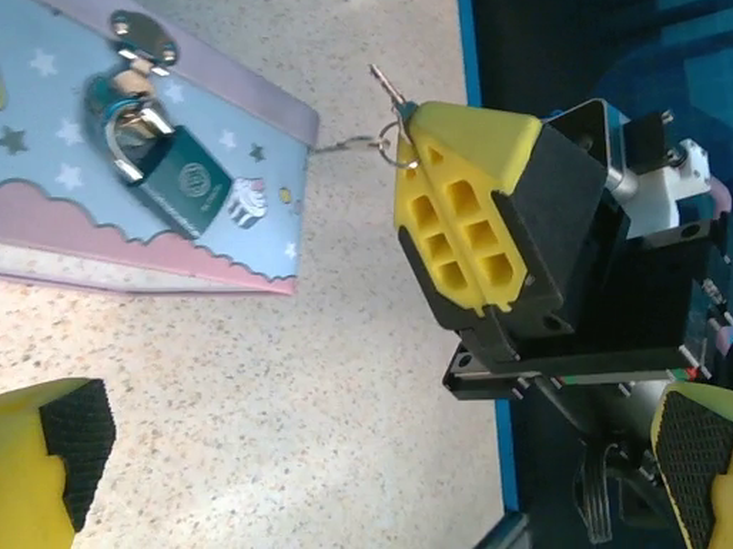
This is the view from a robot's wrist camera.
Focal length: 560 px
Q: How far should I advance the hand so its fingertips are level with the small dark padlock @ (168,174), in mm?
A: Along the tool axis, the small dark padlock @ (168,174) sits beyond the tool tip by 77 millimeters.
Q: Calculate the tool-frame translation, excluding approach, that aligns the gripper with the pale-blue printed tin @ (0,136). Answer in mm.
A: To center the pale-blue printed tin @ (0,136) on the tool axis, the gripper moves 89 millimeters left and 29 millimeters up.
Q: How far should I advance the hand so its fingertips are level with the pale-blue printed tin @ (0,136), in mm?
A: Along the tool axis, the pale-blue printed tin @ (0,136) sits beyond the tool tip by 53 millimeters.
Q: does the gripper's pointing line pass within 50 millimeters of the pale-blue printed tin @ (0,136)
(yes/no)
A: No.
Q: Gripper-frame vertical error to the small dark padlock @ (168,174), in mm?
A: For the arm to point straight at the small dark padlock @ (168,174), its up/down shift in the gripper's own frame is 9 millimeters up.
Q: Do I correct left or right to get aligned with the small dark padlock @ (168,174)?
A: In this image, the small dark padlock @ (168,174) sits on the gripper's left.
